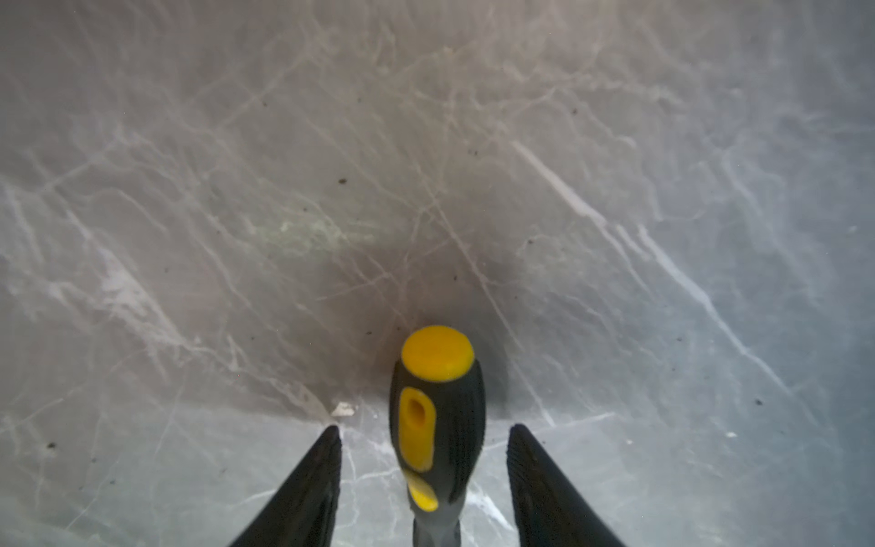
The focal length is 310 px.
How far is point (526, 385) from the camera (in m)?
0.10
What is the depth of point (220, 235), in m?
0.09
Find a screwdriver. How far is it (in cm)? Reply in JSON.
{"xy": [435, 394], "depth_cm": 7.7}
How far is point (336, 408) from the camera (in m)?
0.11
